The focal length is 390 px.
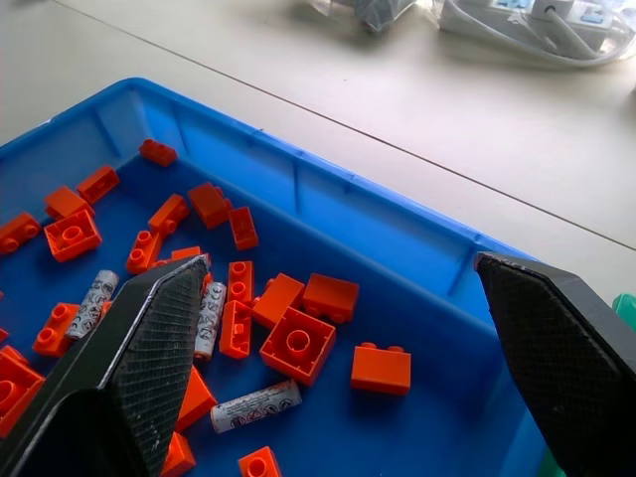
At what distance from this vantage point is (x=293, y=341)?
0.210 metres

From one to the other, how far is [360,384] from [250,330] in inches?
2.71

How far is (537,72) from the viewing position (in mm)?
380

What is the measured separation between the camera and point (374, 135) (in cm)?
34.0

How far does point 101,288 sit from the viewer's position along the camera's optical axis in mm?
244

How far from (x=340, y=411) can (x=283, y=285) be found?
0.076 metres

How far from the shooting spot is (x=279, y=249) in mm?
263

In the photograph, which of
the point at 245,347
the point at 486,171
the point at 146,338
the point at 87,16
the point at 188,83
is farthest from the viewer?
the point at 87,16

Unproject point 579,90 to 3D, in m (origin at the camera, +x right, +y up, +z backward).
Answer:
(0.248, 0.136, -0.360)

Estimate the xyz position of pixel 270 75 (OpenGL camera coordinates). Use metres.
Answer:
(-0.043, 0.169, -0.405)

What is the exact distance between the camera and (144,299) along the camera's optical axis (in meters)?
0.070

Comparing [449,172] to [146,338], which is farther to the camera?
[449,172]

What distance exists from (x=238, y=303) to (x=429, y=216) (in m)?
0.118

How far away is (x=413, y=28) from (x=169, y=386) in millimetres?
473

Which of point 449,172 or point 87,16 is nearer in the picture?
point 449,172

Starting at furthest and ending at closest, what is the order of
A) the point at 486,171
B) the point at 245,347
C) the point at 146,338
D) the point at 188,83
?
the point at 188,83 > the point at 486,171 > the point at 245,347 > the point at 146,338

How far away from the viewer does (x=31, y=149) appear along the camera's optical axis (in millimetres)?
273

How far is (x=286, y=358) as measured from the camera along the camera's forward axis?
20.8cm

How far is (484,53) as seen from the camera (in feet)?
1.325

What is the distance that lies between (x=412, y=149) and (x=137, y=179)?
0.228 m

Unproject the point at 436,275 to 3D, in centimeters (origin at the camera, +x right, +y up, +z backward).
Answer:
(7.3, -2.2, -23.0)

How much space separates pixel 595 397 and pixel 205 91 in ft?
1.324

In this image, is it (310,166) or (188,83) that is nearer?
(310,166)
